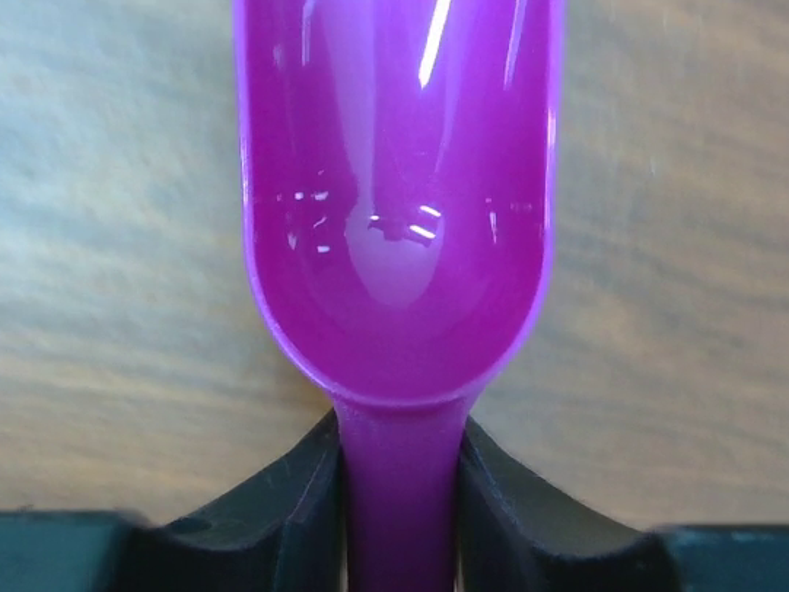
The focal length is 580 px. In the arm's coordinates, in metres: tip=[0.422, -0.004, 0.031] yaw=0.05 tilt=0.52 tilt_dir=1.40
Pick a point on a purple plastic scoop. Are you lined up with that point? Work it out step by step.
Purple plastic scoop: at (400, 108)
Where the gripper would land: (398, 419)
Gap right in the picture ≈ 0.001 m
Gap up in the picture ≈ 0.075 m
Picture right, in the arm's axes = (cos(yaw), sin(yaw)) = (cos(0.05), sin(0.05)) = (0.999, 0.050)
Picture up, in the arm's axes = (-sin(yaw), cos(yaw)) = (-0.050, 0.999)
Move = gap right × picture right + gap up × picture up = 0.001 × (0.999, 0.050) + 0.075 × (-0.050, 0.999) = (-0.003, 0.075) m
Target = tip + move = (0.422, -0.004) + (-0.003, 0.075) = (0.419, 0.071) m
Length of the move = √((-0.003)² + 0.075²) = 0.075 m
Lined up (within 0.02 m)? 0.075 ≥ 0.02, so no
